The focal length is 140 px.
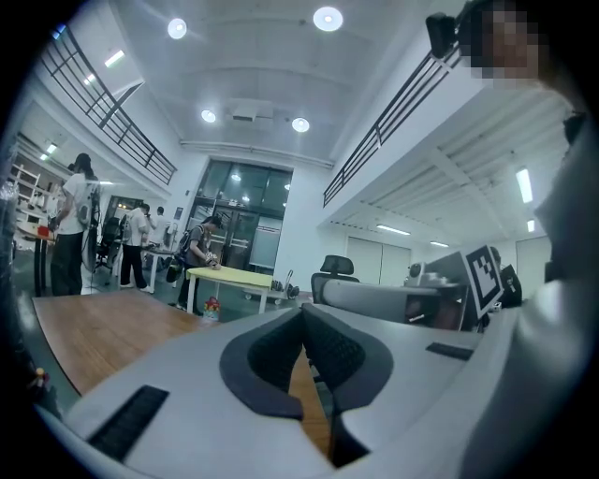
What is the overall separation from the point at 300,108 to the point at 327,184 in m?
2.565

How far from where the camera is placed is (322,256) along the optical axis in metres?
4.390

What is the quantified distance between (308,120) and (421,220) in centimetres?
413.1

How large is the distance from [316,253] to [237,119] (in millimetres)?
4517

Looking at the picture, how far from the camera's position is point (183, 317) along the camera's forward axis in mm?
484

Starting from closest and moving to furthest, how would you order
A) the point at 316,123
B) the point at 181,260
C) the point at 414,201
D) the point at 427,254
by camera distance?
the point at 181,260
the point at 414,201
the point at 316,123
the point at 427,254

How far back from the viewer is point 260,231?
14.394 ft

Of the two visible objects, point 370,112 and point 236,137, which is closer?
point 370,112

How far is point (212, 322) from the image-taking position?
0.539 metres

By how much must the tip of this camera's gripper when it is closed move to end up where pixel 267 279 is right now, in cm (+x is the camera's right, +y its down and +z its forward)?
(-48.6, 54.5, 181.6)

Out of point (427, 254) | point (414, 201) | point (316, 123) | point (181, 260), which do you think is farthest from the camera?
point (427, 254)

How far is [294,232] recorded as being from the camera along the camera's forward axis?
14.365ft

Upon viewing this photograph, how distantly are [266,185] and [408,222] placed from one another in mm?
4519

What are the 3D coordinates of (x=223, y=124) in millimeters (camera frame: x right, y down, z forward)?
(-2526, -3668, 3517)

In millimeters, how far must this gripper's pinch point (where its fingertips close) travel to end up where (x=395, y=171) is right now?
2086

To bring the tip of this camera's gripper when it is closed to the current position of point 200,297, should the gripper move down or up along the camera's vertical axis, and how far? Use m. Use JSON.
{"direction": "down", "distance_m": 1.127}

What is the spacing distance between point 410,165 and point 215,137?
5769 mm

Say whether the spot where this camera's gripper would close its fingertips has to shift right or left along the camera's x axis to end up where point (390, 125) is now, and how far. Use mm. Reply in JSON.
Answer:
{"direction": "right", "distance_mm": 1297}

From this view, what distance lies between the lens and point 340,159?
403.0cm

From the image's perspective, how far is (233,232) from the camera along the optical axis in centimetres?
425.3

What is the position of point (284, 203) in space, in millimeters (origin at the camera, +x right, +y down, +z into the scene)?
(-564, -1139, 4639)

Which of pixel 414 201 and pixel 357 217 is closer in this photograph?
pixel 414 201

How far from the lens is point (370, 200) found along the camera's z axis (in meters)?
2.615

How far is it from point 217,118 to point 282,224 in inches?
161.25

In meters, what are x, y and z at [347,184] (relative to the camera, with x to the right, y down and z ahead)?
(0.992, -1.116, 2.804)

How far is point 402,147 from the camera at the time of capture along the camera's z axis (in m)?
1.238

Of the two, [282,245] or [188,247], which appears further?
[282,245]
